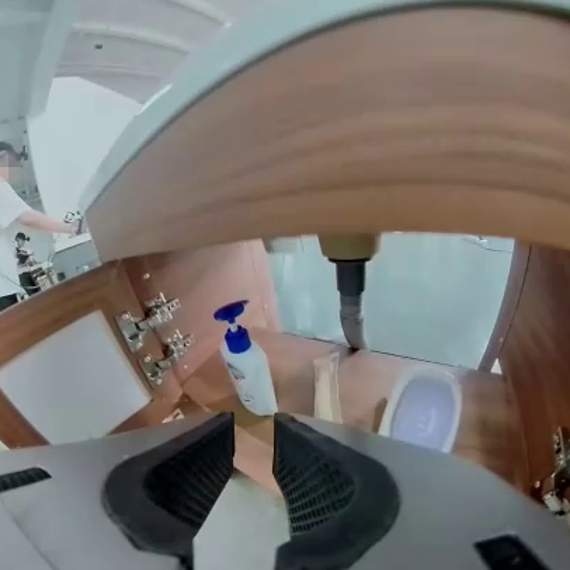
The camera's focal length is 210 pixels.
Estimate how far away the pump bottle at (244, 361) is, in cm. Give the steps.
True size: about 5.2 cm
Edges: (227, 368), (266, 354)
Size in the image = sqrt((266 - 227)^2 + (368 - 354)^2) = 41 px
Depth = focal length * true size / size in the image = 210 * 5.2 / 41 = 26.6 cm
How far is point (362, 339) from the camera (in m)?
0.331
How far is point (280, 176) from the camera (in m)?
0.072
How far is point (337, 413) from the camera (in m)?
0.269
